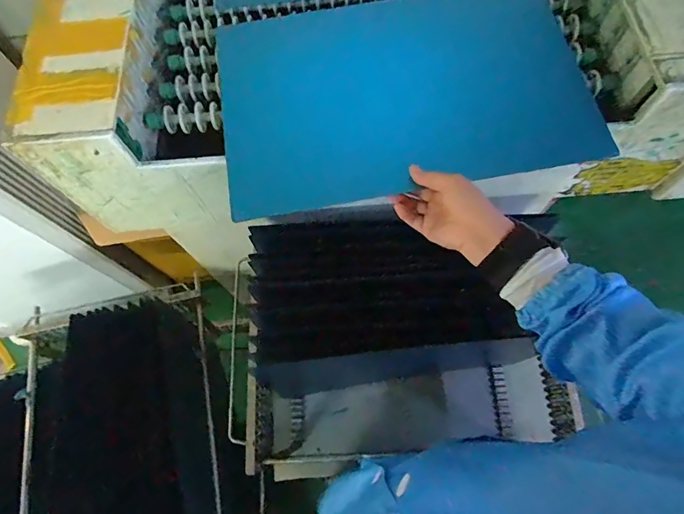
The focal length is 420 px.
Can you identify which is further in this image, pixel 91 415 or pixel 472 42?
pixel 91 415

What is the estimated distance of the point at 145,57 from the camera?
0.67m

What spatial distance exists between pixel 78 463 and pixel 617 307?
949 mm

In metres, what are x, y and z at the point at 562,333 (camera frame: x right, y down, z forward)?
(0.223, 0.078, 0.429)

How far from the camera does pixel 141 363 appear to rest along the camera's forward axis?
88.3cm

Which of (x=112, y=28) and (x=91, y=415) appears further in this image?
(x=91, y=415)

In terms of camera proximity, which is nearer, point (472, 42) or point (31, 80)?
point (31, 80)

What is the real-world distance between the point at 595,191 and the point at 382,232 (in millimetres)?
390

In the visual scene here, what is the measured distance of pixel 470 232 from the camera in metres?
0.49

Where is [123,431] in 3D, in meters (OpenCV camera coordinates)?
(-0.435, 0.348, 0.843)

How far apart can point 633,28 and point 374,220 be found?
445 mm

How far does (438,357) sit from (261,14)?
0.77 metres

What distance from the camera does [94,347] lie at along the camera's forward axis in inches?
35.06

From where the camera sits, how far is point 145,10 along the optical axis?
67.7 cm

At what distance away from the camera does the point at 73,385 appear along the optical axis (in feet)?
2.86

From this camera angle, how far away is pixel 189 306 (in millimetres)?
998

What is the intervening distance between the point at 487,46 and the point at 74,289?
1.50 m

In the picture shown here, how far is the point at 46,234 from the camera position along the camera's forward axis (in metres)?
1.01

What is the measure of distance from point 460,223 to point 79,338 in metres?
0.83

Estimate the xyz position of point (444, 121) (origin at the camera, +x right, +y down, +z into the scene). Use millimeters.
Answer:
(195, -258, 808)

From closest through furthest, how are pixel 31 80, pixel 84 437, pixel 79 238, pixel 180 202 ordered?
pixel 31 80 → pixel 180 202 → pixel 84 437 → pixel 79 238

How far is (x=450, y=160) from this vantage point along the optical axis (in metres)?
0.82

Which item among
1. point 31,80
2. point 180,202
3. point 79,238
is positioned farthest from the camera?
point 79,238
